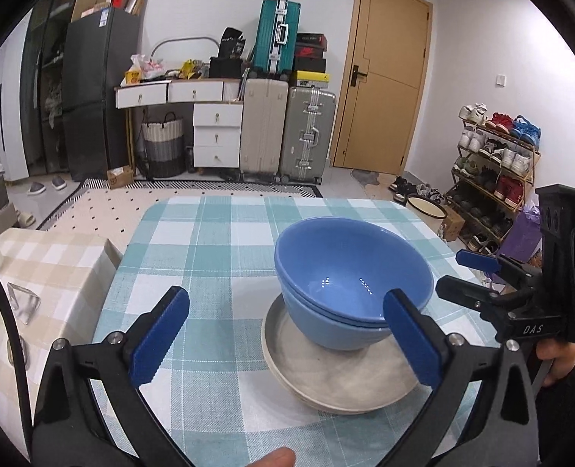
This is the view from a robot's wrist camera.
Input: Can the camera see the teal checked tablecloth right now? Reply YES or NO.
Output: YES.
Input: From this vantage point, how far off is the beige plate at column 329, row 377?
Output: ~22.5 centimeters.
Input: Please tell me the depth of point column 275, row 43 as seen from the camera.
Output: ~138.2 centimeters.
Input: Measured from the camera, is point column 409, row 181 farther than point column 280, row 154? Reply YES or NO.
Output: YES.
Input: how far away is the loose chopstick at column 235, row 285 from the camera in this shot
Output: Not in this picture.
